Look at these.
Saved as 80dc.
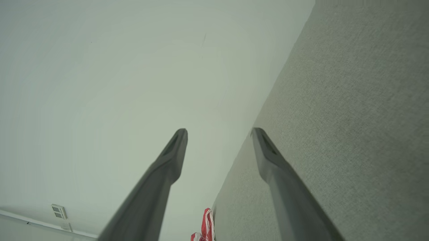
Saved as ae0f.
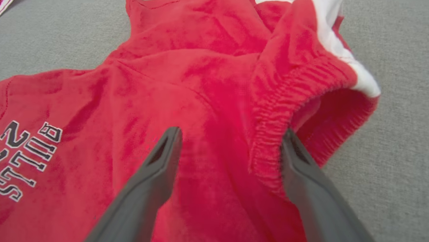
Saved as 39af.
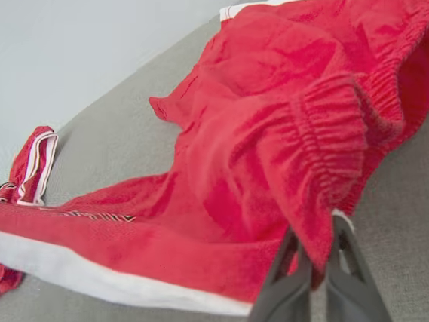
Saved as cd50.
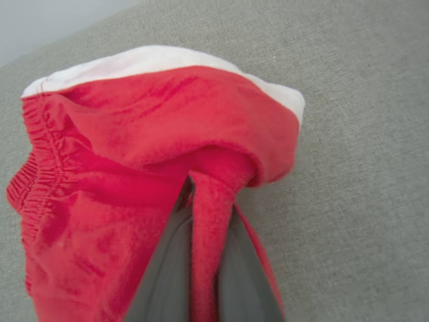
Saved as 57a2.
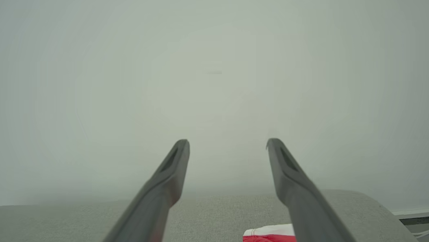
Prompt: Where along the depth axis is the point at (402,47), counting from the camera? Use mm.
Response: 383

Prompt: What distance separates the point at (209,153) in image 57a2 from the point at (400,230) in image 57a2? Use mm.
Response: 386

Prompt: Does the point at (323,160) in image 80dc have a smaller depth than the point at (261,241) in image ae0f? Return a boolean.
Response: false

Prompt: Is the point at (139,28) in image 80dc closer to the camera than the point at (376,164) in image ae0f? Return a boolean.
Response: false

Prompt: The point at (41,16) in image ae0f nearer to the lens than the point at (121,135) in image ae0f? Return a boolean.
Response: false

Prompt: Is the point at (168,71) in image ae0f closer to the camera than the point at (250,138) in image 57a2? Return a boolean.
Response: true

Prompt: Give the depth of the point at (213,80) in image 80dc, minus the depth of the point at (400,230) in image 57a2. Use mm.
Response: 277

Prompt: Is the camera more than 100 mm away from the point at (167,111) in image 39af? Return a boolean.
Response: true

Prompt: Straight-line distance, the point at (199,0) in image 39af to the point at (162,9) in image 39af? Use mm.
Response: 63

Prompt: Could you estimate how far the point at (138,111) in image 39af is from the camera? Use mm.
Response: 435

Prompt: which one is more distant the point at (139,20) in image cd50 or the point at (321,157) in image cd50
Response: point at (139,20) in image cd50

